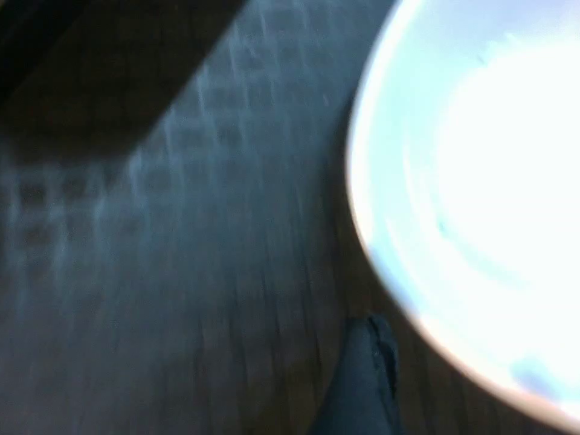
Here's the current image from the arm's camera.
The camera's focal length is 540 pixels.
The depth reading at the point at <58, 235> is 163 millimeters.
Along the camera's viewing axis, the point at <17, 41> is 165 millimeters out.
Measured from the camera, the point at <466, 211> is 173 millimeters away.
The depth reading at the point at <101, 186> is 169 millimeters.
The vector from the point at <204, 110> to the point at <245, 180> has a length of 27 millimeters.
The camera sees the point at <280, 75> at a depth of 189 millimeters.
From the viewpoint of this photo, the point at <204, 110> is 181 millimeters away.
